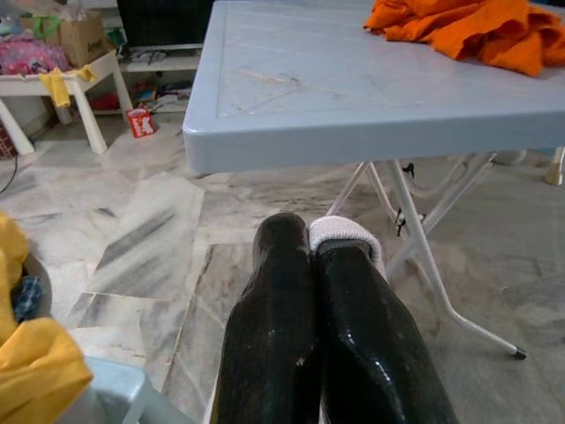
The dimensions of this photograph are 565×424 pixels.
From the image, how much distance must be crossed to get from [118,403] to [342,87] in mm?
594

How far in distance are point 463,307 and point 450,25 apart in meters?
0.833

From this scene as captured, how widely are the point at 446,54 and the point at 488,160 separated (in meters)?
0.248

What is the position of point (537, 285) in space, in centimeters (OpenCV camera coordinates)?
(77.8, 23.4, 111.7)

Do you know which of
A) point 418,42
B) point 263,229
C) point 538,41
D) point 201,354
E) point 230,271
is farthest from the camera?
point 230,271

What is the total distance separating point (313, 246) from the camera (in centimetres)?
8.2

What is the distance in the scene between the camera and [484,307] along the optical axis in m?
1.053

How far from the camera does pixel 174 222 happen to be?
139.2 centimetres

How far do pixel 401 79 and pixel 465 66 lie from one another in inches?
4.07

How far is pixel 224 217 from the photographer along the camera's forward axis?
1404 millimetres

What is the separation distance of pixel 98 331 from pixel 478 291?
3.711ft

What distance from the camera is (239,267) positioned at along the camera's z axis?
1199 millimetres

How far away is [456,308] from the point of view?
41.45 inches

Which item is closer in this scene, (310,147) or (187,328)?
(310,147)

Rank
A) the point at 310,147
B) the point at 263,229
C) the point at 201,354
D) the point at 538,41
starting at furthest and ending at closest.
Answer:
the point at 201,354, the point at 538,41, the point at 310,147, the point at 263,229

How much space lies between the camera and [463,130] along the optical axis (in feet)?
1.170

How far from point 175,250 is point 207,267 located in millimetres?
151

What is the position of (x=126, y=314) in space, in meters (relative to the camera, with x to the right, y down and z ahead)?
(-0.476, 0.307, 1.064)

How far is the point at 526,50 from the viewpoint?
0.424 meters

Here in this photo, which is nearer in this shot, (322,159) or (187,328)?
(322,159)

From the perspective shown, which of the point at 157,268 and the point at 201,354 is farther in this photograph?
the point at 157,268

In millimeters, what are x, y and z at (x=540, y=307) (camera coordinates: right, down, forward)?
(741, 285, 1050)

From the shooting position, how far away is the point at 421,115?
343mm
